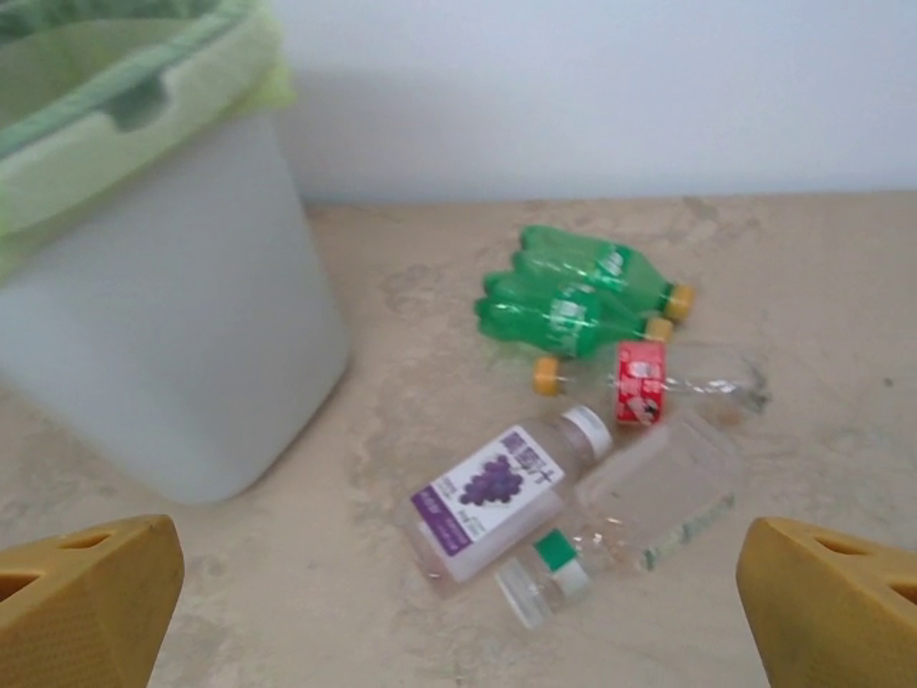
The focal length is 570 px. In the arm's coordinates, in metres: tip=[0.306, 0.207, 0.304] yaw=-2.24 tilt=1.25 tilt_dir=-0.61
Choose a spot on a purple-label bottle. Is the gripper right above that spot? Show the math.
Purple-label bottle: at (495, 499)
Going straight down, the gripper lands: below the picture
Gap right in the picture ≈ -0.020 m
Gap up in the picture ≈ 0.142 m
Picture right, in the arm's axes = (cos(yaw), sin(yaw)) = (cos(-2.24), sin(-2.24)) = (-0.620, -0.784)
Picture up, in the arm's axes = (-sin(yaw), cos(yaw)) = (0.784, -0.620)
Move = gap right · picture right + gap up · picture up = -0.020 · (-0.620, -0.784) + 0.142 · (0.784, -0.620) = (0.124, -0.072) m
Goal = tip + move = (0.306, 0.207) + (0.124, -0.072) = (0.430, 0.135) m
Distance to move = √(0.124² + (-0.072)²) = 0.143 m
Lined up (within 0.02 m)? 0.143 ≥ 0.02, so no
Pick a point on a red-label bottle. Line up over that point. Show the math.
Red-label bottle: at (641, 384)
Going straight down, the gripper lands: below the picture
Gap right in the picture ≈ 0.087 m
Gap up in the picture ≈ 0.212 m
Picture right, in the arm's axes = (cos(yaw), sin(yaw)) = (cos(-2.24), sin(-2.24)) = (-0.620, -0.784)
Picture up, in the arm's axes = (-sin(yaw), cos(yaw)) = (0.784, -0.620)
Move = gap right · picture right + gap up · picture up = 0.087 · (-0.620, -0.784) + 0.212 · (0.784, -0.620) = (0.112, -0.200) m
Goal = tip + move = (0.306, 0.207) + (0.112, -0.200) = (0.418, 0.007) m
Distance to move = √(0.112² + (-0.200)²) = 0.229 m
Lined up already (within 0.02 m)? 0.229 ≥ 0.02, so no
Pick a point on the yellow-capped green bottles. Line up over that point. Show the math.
Yellow-capped green bottles: at (573, 300)
Going straight down, the gripper lands: below the picture
Gap right in the picture ≈ 0.052 m
Gap up in the picture ≈ 0.297 m
Picture right, in the arm's axes = (cos(yaw), sin(yaw)) = (cos(-2.24), sin(-2.24)) = (-0.620, -0.784)
Picture up, in the arm's axes = (-sin(yaw), cos(yaw)) = (0.784, -0.620)
Move = gap right · picture right + gap up · picture up = 0.052 · (-0.620, -0.784) + 0.297 · (0.784, -0.620) = (0.201, -0.225) m
Goal = tip + move = (0.306, 0.207) + (0.201, -0.225) = (0.507, -0.018) m
Distance to move = √(0.201² + (-0.225)²) = 0.302 m
Lined up already (within 0.02 m)? 0.302 ≥ 0.02, so no
